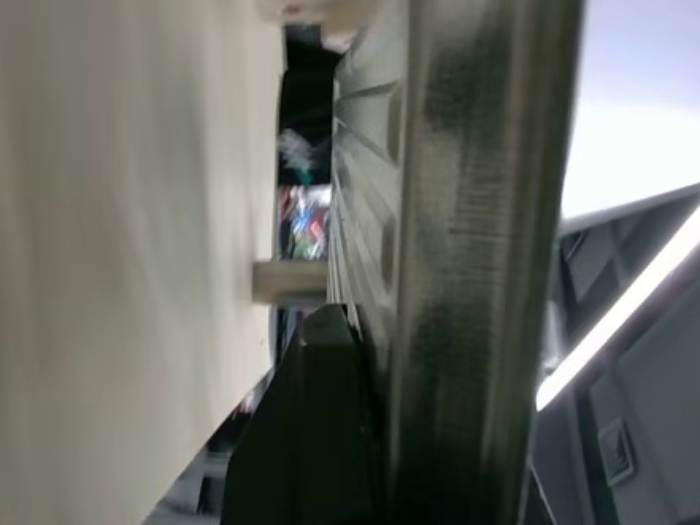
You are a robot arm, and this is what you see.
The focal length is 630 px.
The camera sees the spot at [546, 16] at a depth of 0.049 meters.
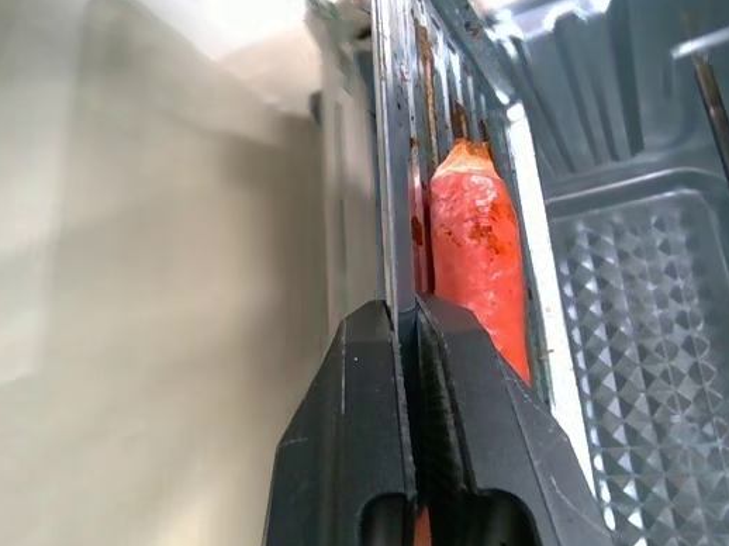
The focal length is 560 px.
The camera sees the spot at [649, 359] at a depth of 0.342 meters.
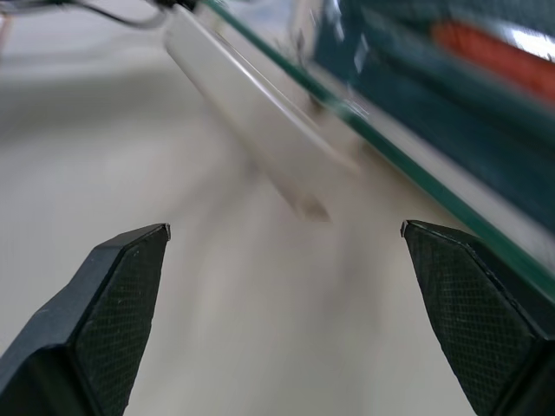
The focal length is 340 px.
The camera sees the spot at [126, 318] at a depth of 0.070 meters.
